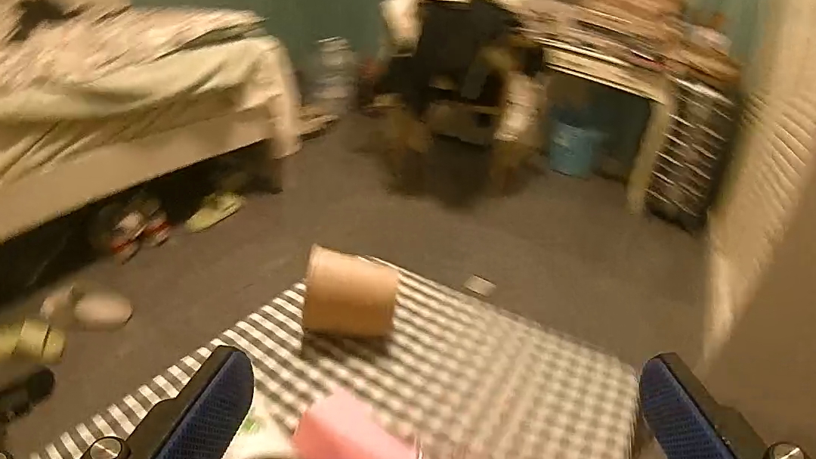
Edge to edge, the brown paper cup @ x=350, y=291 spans 3.4 in.
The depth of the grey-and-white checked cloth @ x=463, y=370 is 17.7 in.
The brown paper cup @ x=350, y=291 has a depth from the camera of 17.1 in.
